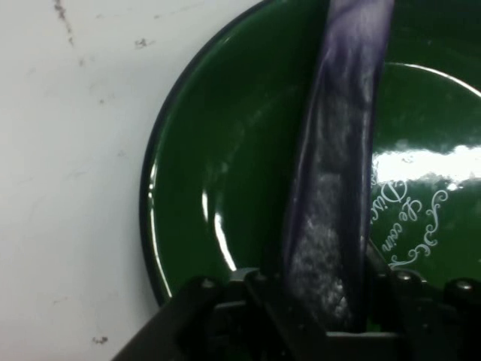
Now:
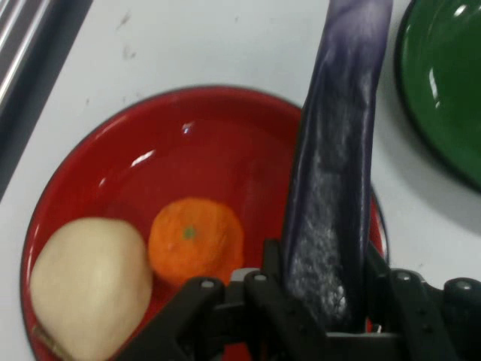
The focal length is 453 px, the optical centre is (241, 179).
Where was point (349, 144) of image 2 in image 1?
moved
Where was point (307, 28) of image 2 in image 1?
[37, 217]
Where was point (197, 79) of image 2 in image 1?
out of view
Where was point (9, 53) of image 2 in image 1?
out of view
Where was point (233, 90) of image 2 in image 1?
out of view
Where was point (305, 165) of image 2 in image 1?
moved
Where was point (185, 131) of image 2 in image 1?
out of view
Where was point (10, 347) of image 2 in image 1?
out of view
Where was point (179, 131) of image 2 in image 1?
out of view
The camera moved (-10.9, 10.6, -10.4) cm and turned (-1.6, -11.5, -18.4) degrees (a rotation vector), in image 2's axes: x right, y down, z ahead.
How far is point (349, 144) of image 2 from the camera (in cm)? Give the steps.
Match in image 1: it moved, so can't triangulate
Depth by eye ~ 17.0 cm
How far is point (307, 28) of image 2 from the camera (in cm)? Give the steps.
Match in image 1: (37, 217)
Lens distortion: small
With the camera's turn undone = (37, 217) rotated by (1.6, 11.5, 18.4) degrees = (138, 154)
Disparity in x = 138 - 307 = -169 px
Pixels from centre = 138 - 241 = -103 px
Depth = (focal length * move right - pixels from centre * move ahead) / disparity = (453 * (-10.9) - (-103) * (-10.4)) / (-169) = (-4937.7 - 1071.2) / (-169) = -6008.9 / (-169) = 35.6 cm
